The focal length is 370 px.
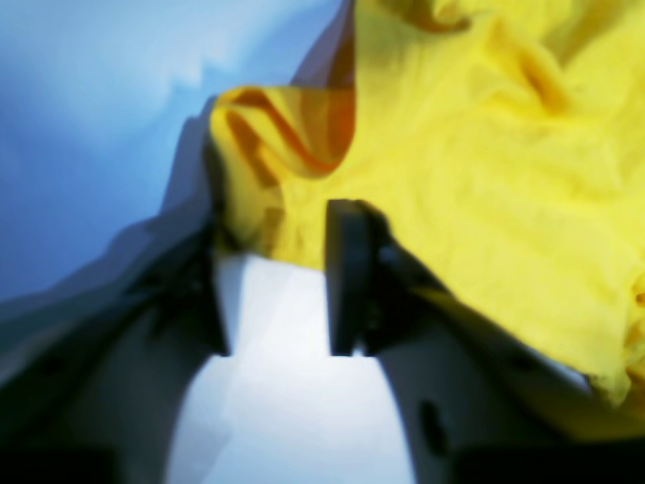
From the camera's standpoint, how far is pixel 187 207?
11.6cm

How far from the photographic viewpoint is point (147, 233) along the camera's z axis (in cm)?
11.5

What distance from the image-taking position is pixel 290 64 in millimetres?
126

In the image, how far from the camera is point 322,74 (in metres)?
0.127

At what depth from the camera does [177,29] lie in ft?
0.350

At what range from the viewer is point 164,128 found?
112mm

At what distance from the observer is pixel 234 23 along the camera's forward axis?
0.382ft

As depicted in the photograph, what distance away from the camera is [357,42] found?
129mm

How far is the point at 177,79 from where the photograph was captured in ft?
0.362
